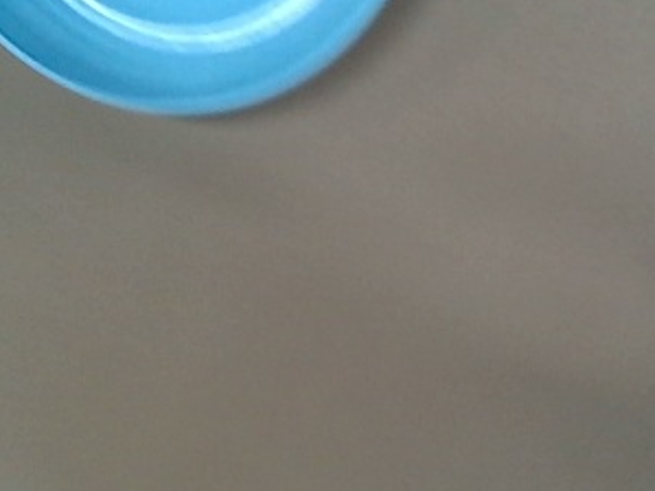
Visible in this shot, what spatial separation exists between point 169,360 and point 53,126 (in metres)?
0.12

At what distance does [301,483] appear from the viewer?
407 mm

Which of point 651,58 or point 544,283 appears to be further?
point 544,283

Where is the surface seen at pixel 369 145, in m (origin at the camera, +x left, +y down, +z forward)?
(-0.018, -0.042, 0.357)

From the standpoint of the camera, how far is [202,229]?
0.38 m

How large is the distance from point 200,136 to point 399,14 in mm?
99

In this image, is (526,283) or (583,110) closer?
(583,110)

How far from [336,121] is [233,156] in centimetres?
4.7

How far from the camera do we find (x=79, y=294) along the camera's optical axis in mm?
397

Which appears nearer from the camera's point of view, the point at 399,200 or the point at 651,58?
the point at 651,58

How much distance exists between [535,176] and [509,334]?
0.236 feet

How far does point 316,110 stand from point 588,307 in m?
0.14

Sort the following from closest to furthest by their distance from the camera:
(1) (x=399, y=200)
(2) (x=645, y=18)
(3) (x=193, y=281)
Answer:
1. (2) (x=645, y=18)
2. (1) (x=399, y=200)
3. (3) (x=193, y=281)

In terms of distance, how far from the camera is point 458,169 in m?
0.35

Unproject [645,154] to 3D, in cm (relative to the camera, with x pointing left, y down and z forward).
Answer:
(-13.2, -3.8, 34.0)

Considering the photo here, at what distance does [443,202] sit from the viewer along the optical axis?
359mm

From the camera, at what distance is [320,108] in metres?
0.36

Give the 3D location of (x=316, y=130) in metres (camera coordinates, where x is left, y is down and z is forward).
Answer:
(0.004, -0.048, 0.359)

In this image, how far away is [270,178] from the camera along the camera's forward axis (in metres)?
0.37

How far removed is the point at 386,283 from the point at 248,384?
0.266 ft

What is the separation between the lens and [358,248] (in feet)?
1.22

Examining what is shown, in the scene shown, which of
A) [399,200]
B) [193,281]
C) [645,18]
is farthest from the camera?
[193,281]

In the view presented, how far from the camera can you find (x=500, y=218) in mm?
357
